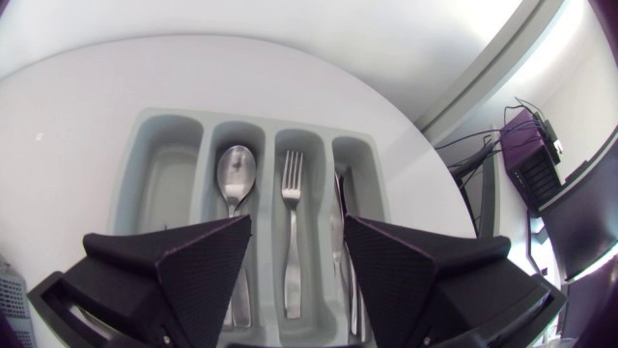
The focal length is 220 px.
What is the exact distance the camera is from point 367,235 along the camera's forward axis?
86 millimetres

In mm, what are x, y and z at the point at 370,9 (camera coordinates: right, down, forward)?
(156, -341, 383)

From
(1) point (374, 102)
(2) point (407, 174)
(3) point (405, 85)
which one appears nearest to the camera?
(2) point (407, 174)

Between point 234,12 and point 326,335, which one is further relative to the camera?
point 234,12

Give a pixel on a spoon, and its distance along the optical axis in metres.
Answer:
(235, 169), 0.229 metres

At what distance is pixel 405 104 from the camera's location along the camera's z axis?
0.69 metres

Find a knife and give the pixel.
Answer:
(337, 203)

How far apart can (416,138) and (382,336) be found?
407 millimetres

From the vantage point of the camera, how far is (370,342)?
0.17m

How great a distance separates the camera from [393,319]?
6.1 centimetres

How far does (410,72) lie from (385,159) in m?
0.39

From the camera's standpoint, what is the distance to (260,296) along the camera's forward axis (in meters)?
0.17

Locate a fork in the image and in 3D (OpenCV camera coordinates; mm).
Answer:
(291, 184), at (-11, 26, 263)

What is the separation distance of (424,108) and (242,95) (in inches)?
27.08

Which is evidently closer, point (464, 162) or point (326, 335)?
point (326, 335)

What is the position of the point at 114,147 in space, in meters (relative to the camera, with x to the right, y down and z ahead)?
(-0.248, -0.021, 0.215)

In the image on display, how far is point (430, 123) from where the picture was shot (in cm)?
41.9

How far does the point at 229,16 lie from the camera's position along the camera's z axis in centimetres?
36.8

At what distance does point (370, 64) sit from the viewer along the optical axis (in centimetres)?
53.0

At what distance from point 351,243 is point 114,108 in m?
0.36
